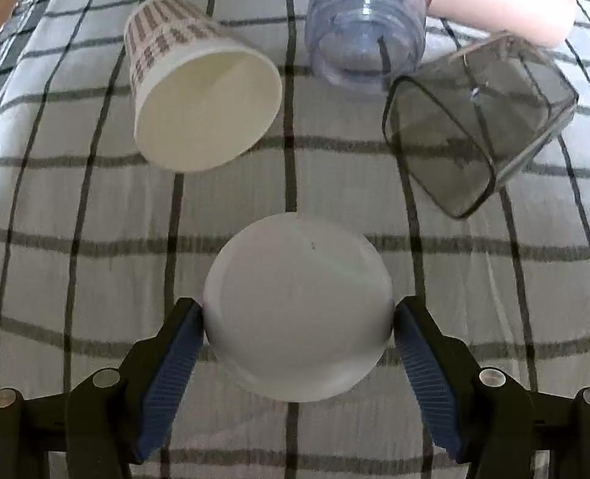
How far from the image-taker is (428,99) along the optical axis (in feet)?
0.454

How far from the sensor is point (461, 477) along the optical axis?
14.0 centimetres

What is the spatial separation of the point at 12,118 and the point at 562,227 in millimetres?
378

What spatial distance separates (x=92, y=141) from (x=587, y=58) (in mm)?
381

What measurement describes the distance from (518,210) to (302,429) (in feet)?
0.512

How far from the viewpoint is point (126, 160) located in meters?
0.199

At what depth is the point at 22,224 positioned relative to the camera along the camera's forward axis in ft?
0.623

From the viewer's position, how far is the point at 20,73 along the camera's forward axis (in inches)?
8.98

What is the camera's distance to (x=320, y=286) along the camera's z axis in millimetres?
106

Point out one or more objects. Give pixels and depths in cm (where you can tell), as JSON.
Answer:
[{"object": "smoky square tumbler", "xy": [476, 118], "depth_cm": 13.2}, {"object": "white cup", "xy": [297, 307], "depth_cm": 10.4}, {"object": "clear bluish jar", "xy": [363, 2]}, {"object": "checked cloth", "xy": [49, 264], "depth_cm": 18.2}, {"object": "houndstooth paper cup", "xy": [195, 88], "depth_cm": 14.5}]

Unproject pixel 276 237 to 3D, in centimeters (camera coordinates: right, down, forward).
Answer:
(-0.6, -0.1, 11.3)

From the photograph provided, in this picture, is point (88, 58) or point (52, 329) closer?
point (52, 329)

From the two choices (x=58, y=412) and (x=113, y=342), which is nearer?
(x=58, y=412)

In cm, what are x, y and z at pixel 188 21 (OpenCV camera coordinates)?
(-5.2, -10.4, 15.3)

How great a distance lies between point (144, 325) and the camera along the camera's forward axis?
17.1 centimetres

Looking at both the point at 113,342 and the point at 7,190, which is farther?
the point at 7,190

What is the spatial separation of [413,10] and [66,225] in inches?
8.76

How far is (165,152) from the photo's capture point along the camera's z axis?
0.545 feet
